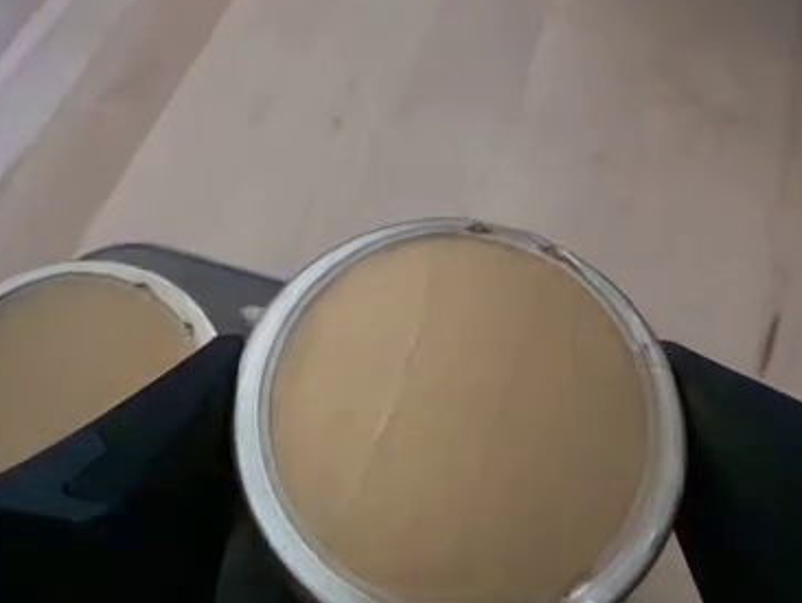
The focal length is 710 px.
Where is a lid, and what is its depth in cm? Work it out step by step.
Position in the image: (463, 426)
Edges: (235, 427), (682, 427)
Span in the image = 682 − 235 = 447 px
Actual span ≈ 5.5 cm
Depth = focal length × actual span / span in the image = 710 × 5.5 / 447 = 8.7 cm
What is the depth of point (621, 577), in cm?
7.7
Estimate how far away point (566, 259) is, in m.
0.099
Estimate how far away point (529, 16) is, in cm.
29.2
